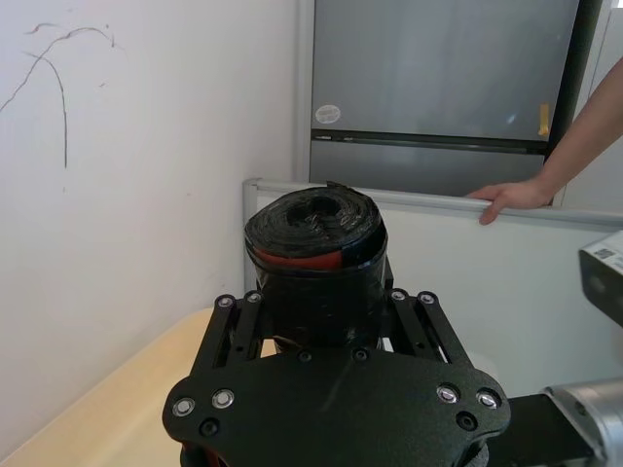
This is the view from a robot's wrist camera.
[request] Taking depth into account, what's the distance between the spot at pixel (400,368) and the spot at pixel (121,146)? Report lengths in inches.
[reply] 18.7 in
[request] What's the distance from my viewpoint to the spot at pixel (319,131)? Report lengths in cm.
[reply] 98.7 cm
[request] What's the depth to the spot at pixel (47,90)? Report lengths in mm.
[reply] 380 mm
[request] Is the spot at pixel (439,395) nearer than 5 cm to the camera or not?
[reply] No
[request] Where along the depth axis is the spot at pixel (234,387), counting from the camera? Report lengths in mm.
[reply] 107 mm
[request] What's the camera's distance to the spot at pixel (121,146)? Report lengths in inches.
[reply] 18.7 in
